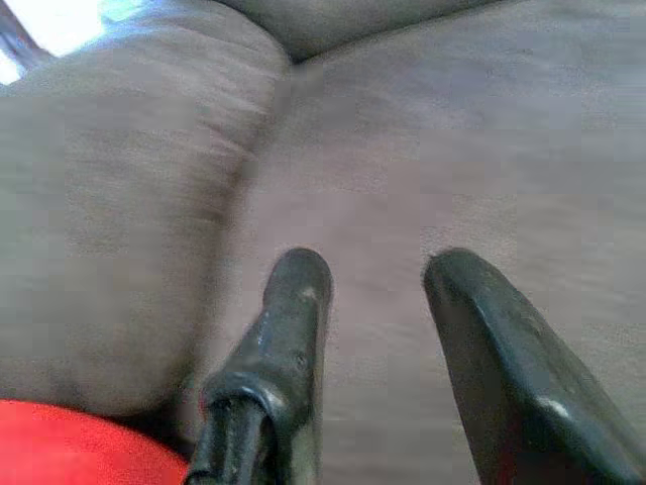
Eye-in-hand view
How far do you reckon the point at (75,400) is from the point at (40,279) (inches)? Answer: 2.6 inches
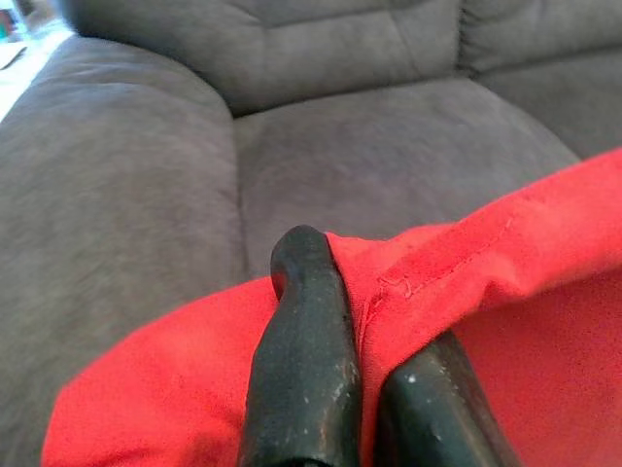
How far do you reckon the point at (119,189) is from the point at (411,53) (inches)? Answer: 21.9 inches
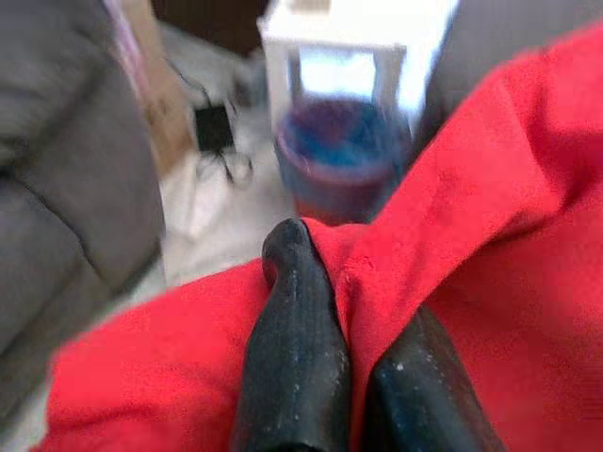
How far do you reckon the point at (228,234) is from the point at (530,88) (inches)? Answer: 35.0 inches
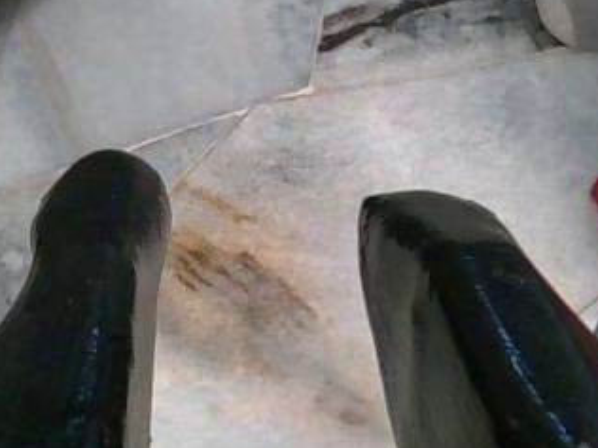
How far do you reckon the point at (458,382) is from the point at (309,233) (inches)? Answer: 20.3 inches
